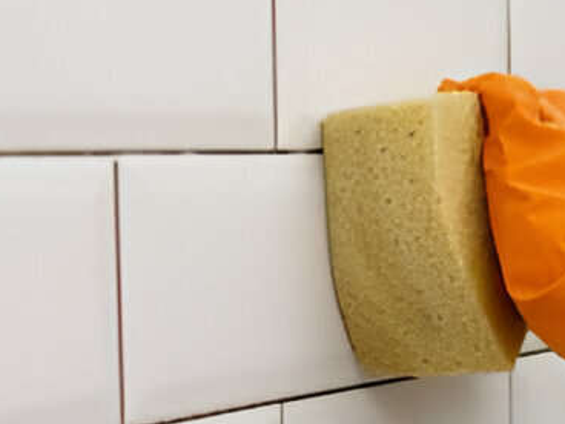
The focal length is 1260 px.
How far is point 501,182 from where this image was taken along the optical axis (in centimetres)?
63

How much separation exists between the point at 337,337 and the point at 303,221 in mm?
67

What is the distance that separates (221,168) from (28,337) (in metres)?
0.14

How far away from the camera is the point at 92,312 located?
1.89 ft

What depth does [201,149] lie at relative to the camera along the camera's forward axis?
626 millimetres

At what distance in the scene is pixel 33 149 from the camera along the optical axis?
555mm

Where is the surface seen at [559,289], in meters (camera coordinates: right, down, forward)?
(0.13, 0.04, 0.60)

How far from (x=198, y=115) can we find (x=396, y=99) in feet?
0.51

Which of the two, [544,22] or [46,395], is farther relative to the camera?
[544,22]

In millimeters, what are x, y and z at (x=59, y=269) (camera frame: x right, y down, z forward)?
(-100, 26, 563)

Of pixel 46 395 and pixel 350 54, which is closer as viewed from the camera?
pixel 46 395

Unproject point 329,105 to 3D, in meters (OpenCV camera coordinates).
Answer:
(0.03, -0.06, 0.69)

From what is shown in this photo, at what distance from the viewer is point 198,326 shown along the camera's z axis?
0.62m

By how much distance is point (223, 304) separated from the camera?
63 centimetres

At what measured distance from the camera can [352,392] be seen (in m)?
0.70

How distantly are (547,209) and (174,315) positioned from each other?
19 cm

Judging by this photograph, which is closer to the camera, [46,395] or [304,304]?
[46,395]

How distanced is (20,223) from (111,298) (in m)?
0.06

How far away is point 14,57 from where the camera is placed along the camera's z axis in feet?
1.80

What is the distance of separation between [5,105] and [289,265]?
0.62 ft

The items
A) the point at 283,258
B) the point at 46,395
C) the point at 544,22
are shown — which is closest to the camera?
the point at 46,395

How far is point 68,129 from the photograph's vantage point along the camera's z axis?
568 mm

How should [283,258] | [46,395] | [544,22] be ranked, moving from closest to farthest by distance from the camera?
[46,395] → [283,258] → [544,22]
